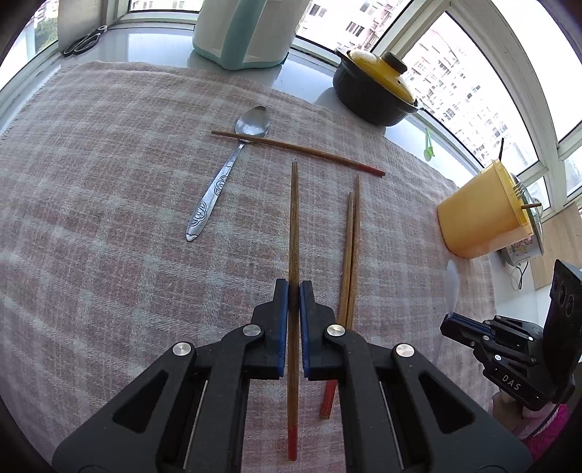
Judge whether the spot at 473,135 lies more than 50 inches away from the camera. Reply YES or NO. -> YES
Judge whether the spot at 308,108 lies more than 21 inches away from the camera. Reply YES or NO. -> NO
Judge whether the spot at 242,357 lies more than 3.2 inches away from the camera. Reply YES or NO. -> NO
